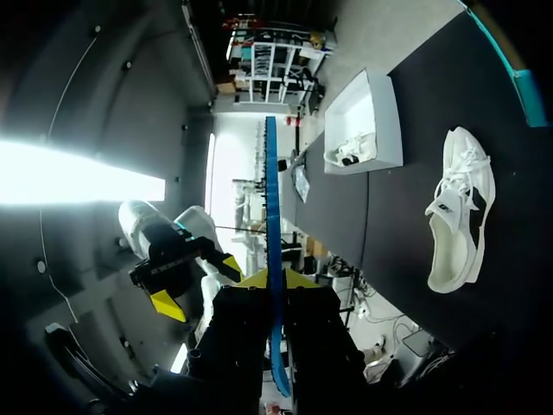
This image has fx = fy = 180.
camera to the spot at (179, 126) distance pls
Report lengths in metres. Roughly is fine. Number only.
3.8
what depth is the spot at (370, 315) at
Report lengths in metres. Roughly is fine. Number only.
1.5
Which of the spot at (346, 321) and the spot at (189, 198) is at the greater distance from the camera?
spot at (189, 198)
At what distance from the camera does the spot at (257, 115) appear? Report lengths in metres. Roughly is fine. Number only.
4.6
